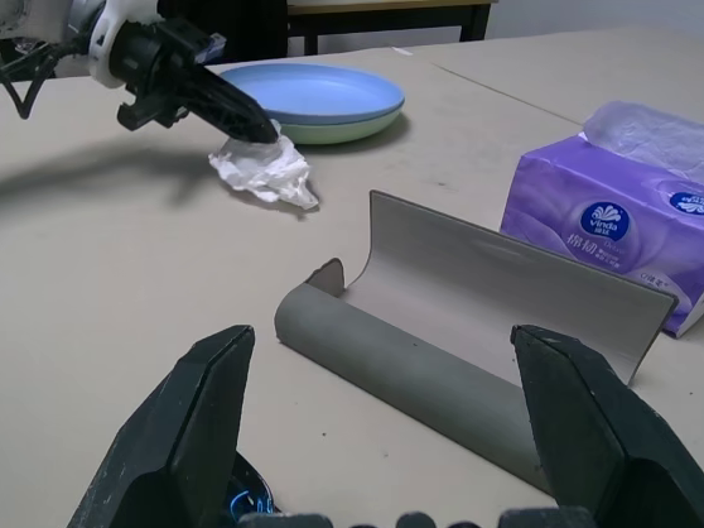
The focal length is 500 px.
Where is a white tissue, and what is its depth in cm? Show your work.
Position in the image: (271, 171)
Edges: (260, 199), (269, 144)
Size in the image = √((269 − 260)² + (199 − 144)²) = 56 px
Physical size ≈ 4.0 cm
Distance from the camera = focal length × physical size / size in the image = 500 × 4.0 / 56 = 35.7 cm
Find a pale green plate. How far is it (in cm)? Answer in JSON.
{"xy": [303, 133], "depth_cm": 41.8}
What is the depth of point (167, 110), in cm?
34.5
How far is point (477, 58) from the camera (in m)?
0.771
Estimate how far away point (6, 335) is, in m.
0.246
